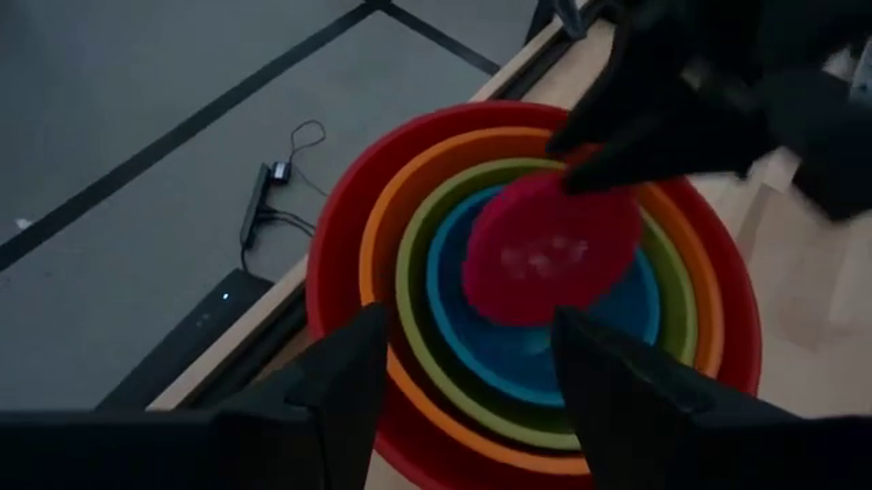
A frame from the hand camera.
The side offset from the fingertips to the blue bowl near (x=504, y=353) works out to 1.2 in right.
The distance between the lens and the blue bowl is 10.9 in.
